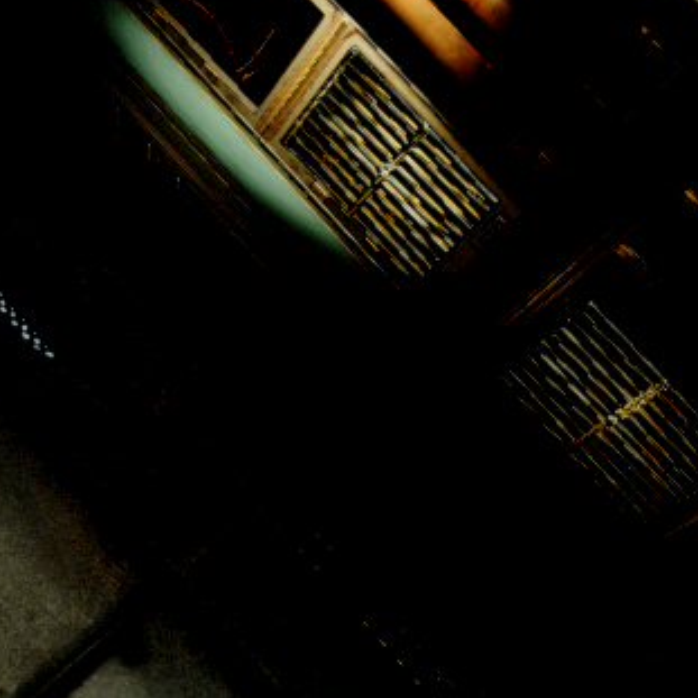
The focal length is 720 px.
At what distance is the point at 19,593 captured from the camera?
1.92 meters

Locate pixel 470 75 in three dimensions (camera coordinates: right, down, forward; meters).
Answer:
(0.65, -1.52, 4.60)

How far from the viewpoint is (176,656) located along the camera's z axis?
216 centimetres

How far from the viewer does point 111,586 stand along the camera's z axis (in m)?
2.17

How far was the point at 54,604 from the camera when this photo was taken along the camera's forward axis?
1977 mm

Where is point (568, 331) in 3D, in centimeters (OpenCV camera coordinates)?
(128, -6, 461)

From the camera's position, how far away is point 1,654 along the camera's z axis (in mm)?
1750

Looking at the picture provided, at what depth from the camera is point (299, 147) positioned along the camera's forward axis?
5.07 meters

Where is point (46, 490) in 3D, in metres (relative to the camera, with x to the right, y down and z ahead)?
(-1.02, 0.48, 2.26)

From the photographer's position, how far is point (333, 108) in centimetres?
482

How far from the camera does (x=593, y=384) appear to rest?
15.6 feet

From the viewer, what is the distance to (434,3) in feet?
15.4
